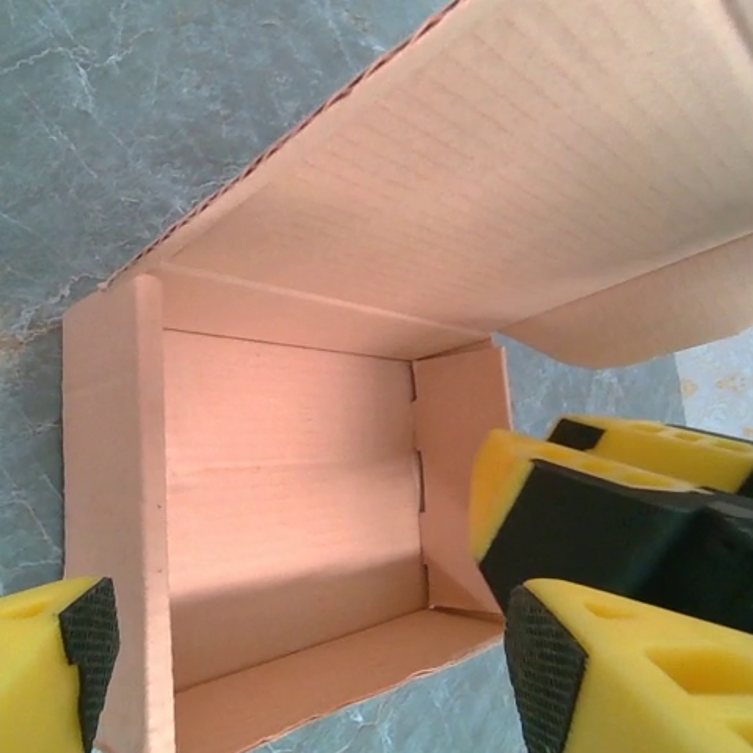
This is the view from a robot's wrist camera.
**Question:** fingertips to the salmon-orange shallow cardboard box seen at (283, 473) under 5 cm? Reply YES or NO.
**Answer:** NO

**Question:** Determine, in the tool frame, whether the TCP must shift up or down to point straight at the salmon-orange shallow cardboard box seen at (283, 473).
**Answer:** down

